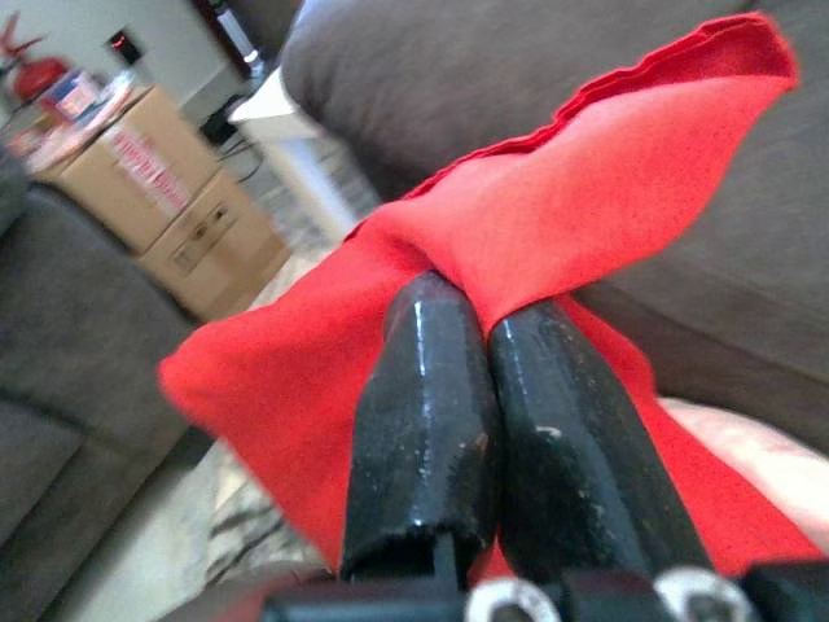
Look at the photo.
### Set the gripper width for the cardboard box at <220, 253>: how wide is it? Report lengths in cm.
23.5

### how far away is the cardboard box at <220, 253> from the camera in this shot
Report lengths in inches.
40.1

